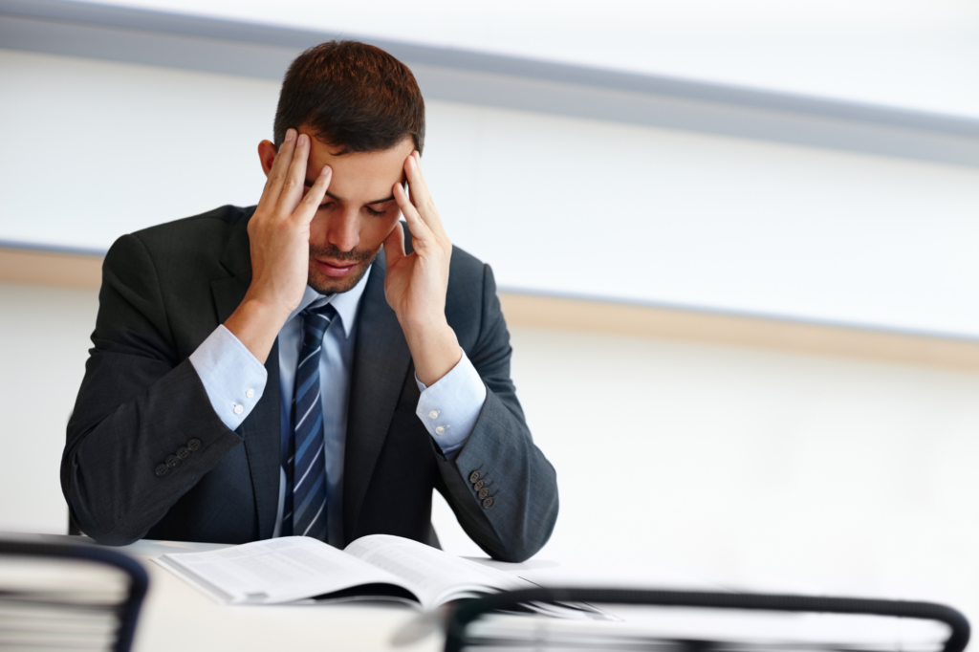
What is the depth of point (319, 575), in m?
2.011
